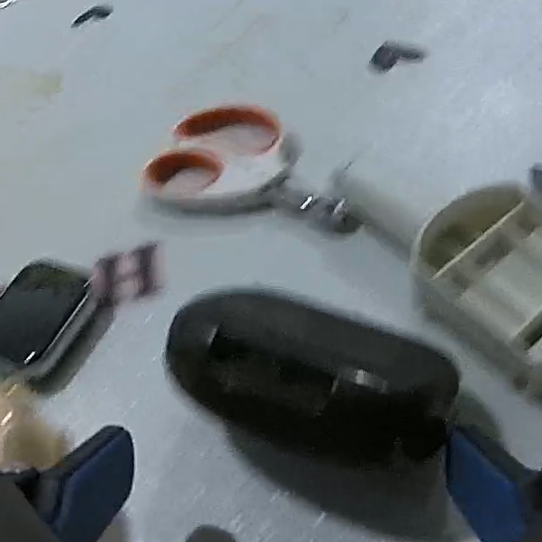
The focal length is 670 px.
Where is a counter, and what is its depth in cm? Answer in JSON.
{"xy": [370, 79], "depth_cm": 30.1}
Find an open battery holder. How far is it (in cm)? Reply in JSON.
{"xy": [523, 277], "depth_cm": 18.8}
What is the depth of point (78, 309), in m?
0.221
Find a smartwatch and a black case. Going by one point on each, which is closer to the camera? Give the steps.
Smartwatch: pixel (37, 318), depth ≈ 22.0 cm
Black case: pixel (311, 381), depth ≈ 13.9 cm
Compare the depths: 13.9 < 22.0
Closer to the camera: black case
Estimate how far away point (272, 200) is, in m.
0.251
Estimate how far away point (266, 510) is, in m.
0.173
